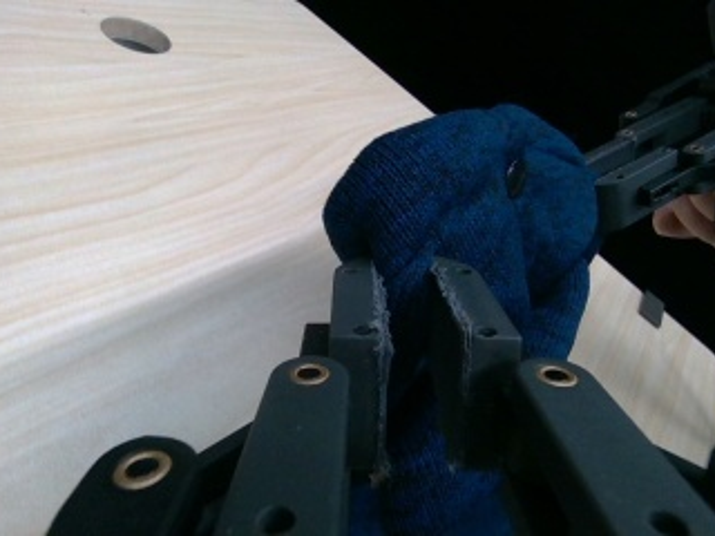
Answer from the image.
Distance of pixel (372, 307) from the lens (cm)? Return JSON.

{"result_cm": 9.1}

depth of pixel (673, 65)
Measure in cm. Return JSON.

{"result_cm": 99.5}

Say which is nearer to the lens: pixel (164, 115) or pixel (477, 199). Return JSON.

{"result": "pixel (477, 199)"}

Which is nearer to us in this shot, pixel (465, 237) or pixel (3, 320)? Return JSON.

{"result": "pixel (465, 237)"}

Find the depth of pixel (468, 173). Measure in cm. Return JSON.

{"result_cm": 12.3}

